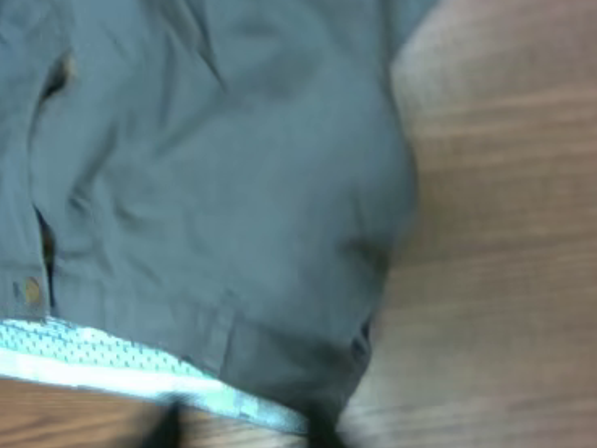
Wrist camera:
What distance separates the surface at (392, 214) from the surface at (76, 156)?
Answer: 0.181m.
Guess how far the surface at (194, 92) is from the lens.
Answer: 0.287m.
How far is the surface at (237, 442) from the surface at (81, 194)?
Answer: 0.186m.
